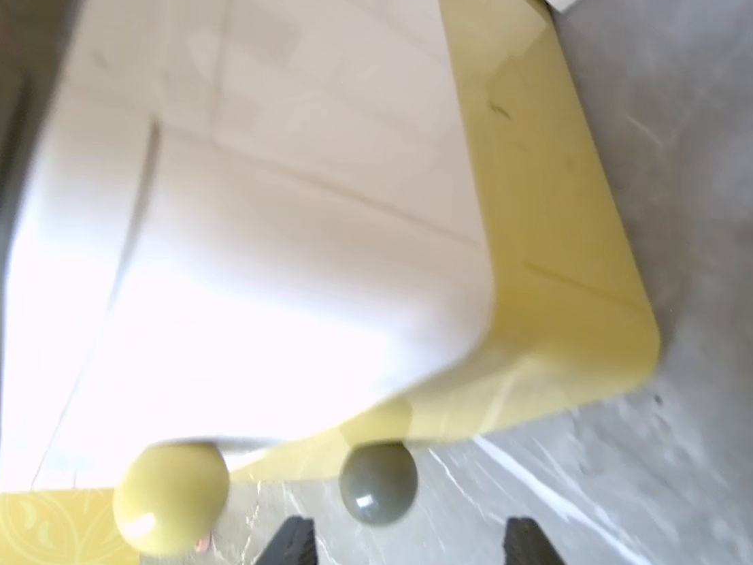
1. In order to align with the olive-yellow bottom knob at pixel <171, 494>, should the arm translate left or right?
left
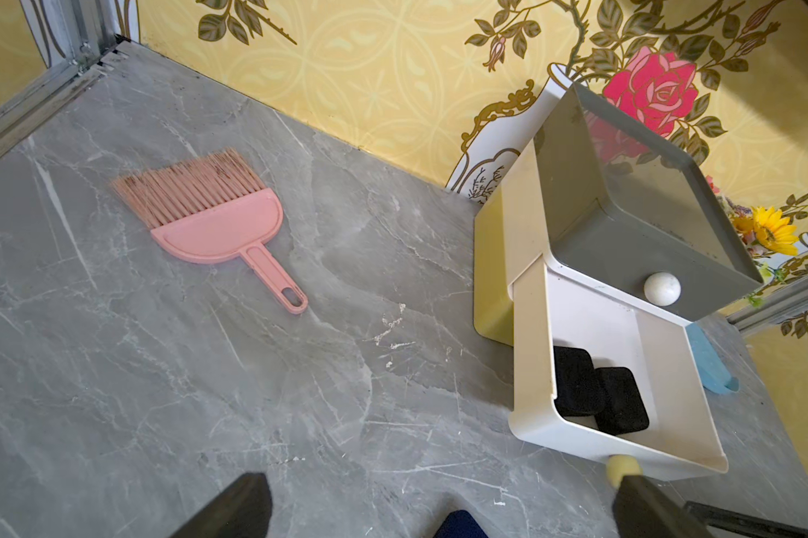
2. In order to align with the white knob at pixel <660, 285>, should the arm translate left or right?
right
